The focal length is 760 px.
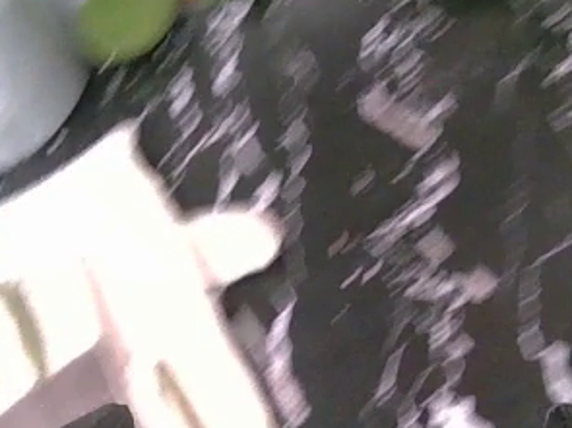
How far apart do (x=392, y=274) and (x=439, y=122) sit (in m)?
0.102

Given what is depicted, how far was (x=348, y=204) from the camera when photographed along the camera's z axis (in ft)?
1.468

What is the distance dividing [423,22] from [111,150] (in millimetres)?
220

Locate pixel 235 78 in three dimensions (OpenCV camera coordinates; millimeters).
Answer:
(-33, -90, 537)

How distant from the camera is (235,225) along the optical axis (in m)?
0.463

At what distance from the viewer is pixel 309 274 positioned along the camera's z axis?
0.431 meters

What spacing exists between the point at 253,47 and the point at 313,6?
0.050m

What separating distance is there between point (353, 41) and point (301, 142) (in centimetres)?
8.3

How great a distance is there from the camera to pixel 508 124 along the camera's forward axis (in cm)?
43.9

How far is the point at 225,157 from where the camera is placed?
0.500m

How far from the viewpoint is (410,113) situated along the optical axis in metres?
0.468

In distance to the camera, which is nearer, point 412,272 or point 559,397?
point 559,397

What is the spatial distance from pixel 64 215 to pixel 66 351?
10.0cm

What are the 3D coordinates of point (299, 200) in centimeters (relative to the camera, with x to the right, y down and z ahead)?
(0.9, -0.7, 46.1)

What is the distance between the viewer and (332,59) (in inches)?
20.25

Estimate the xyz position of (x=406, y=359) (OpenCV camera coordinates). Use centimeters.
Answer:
(6.2, 7.5, 38.3)

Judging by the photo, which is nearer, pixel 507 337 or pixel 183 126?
pixel 507 337

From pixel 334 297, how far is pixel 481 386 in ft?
0.319

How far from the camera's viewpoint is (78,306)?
0.465 meters

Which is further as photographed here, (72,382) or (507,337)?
(72,382)

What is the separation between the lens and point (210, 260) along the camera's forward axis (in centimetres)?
44.8

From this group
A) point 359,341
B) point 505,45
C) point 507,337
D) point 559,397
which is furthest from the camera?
point 505,45

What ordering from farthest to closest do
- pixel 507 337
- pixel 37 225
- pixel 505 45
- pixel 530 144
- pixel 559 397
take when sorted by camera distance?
pixel 37 225, pixel 505 45, pixel 530 144, pixel 507 337, pixel 559 397
